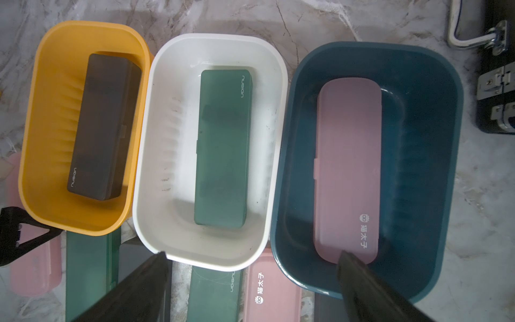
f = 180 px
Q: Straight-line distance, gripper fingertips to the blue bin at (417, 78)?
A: 24.9 cm
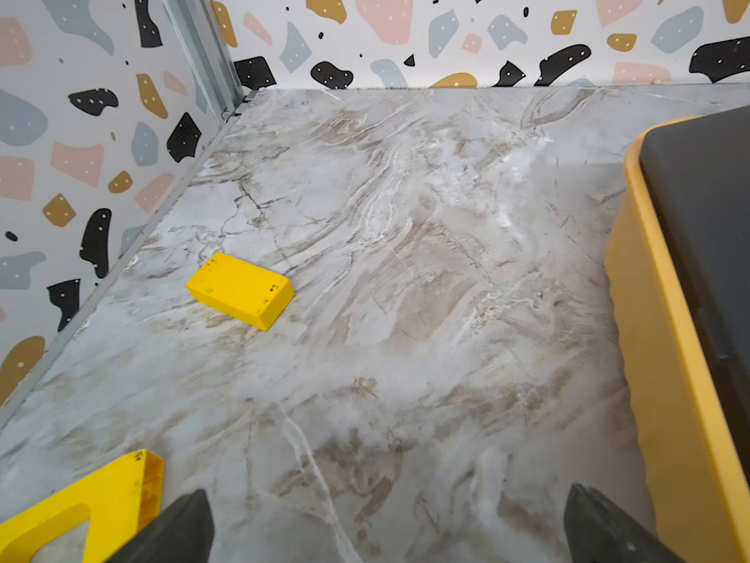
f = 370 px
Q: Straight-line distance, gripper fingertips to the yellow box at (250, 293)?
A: 16.0 cm
